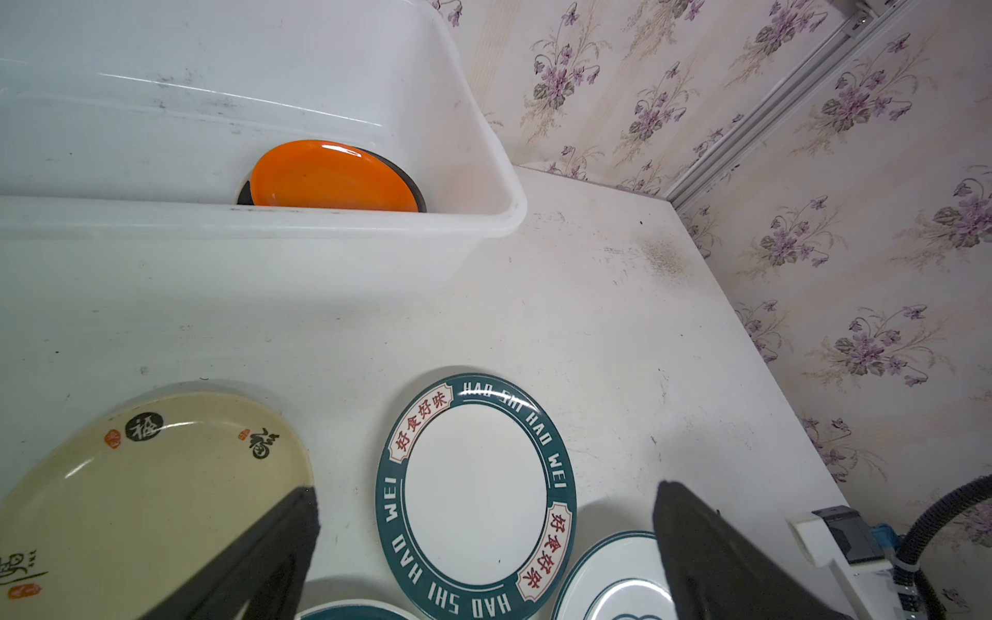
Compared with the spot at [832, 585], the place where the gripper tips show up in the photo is higher.
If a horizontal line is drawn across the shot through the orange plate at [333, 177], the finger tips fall below it.
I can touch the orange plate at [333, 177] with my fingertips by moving 16.5 cm to the left, 3.5 cm up and 32.1 cm forward.
